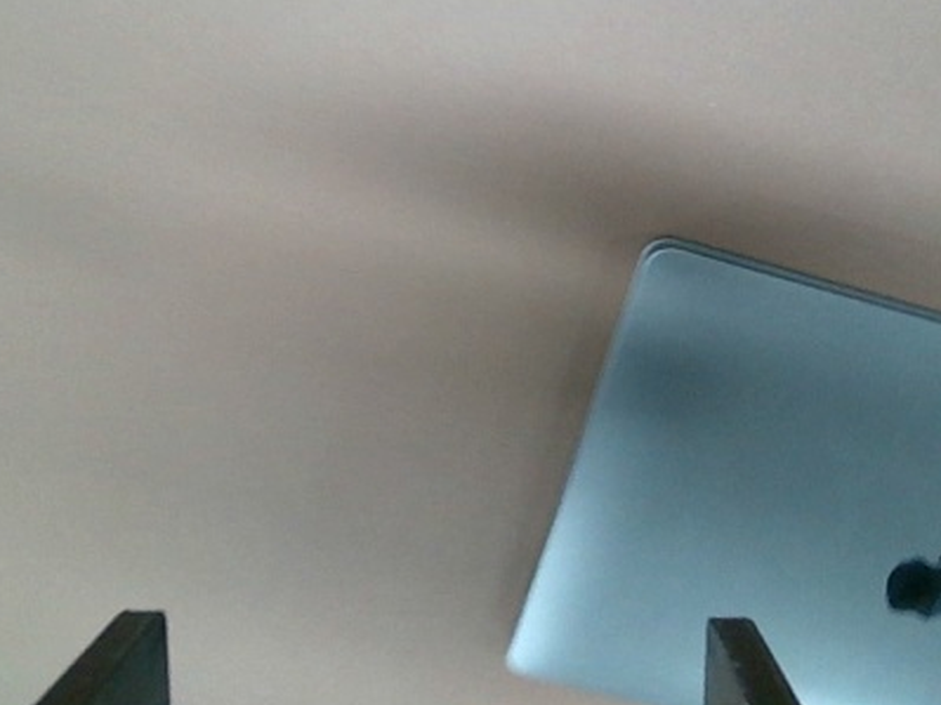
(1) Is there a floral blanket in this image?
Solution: No.
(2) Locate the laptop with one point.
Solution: 913,517
